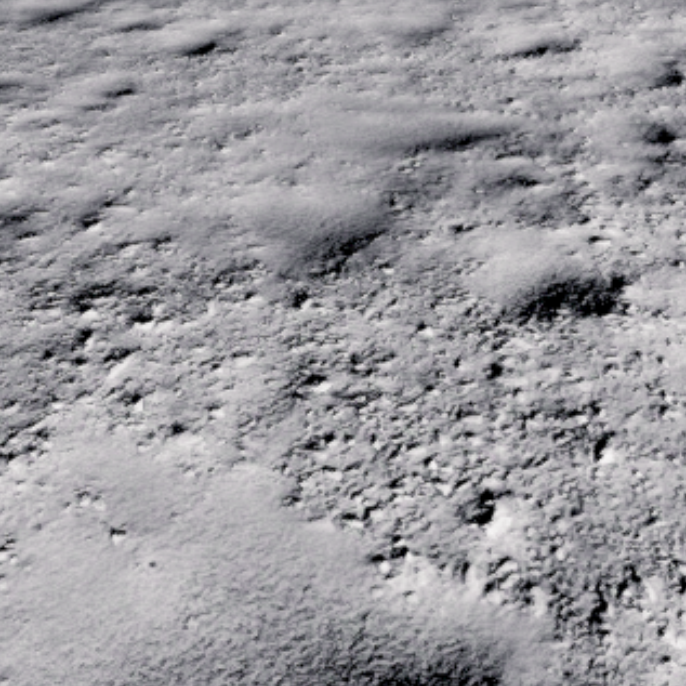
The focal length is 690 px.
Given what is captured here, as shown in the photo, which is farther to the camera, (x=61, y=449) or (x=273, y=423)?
(x=273, y=423)

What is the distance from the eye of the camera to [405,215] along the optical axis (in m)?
4.16

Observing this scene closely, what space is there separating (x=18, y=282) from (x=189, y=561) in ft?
6.31

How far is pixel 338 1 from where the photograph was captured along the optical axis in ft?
26.3

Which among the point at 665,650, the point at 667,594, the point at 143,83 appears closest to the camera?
the point at 665,650

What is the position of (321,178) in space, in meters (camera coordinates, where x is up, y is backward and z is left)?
(1.06, -4.50, 0.17)

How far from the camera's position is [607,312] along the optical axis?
354 cm

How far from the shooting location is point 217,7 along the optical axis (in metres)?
7.83

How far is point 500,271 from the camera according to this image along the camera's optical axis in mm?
3732

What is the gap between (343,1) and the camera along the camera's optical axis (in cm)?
801

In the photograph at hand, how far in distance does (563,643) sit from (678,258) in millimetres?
2440

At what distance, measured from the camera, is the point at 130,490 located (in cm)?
242

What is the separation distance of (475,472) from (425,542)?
382 mm

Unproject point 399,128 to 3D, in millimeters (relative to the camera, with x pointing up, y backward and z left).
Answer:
(1573, -5227, -370)

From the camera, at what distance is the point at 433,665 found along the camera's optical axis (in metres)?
2.10

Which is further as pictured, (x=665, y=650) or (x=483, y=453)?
(x=483, y=453)

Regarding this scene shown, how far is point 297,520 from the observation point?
7.92 feet

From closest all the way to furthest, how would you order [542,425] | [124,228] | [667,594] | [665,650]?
[665,650]
[667,594]
[542,425]
[124,228]

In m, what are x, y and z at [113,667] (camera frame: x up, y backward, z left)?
(-0.95, -1.94, 0.67)

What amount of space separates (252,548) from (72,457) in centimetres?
78

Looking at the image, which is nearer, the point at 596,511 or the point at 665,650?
the point at 665,650

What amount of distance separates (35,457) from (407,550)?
4.56 feet

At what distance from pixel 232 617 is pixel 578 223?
3.03 meters
